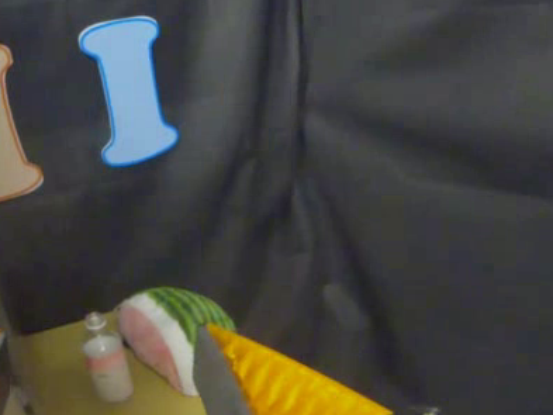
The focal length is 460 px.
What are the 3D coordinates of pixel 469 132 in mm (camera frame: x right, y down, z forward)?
(349, -126, 734)

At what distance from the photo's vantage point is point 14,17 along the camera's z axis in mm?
601

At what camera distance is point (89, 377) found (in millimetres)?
776

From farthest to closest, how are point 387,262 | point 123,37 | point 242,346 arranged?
point 387,262 > point 123,37 > point 242,346

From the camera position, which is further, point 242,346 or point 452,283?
point 452,283

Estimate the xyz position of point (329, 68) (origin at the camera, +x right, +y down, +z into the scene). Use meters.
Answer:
(0.126, -0.312, 0.893)

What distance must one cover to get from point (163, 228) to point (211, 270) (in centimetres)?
19.1

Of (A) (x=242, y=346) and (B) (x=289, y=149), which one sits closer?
(A) (x=242, y=346)

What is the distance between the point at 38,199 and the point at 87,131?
172 mm

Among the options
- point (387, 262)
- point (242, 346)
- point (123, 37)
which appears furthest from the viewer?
point (387, 262)

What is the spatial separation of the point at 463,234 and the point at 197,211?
54.9cm

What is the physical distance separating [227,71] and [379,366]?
3.043 ft

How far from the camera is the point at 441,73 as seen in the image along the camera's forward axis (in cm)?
73.6

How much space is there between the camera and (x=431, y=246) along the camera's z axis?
880 millimetres

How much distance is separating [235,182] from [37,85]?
0.470 metres

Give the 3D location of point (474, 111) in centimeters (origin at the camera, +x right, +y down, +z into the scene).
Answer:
(35.7, -16.1, 71.4)

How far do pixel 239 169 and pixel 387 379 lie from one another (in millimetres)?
758

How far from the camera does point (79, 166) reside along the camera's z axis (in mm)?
765

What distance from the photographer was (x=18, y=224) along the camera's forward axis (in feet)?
2.412

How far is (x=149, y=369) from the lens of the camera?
0.808 m

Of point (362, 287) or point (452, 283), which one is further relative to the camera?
point (362, 287)

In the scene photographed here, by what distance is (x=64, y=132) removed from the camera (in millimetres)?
726

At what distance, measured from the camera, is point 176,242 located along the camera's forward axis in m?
0.950
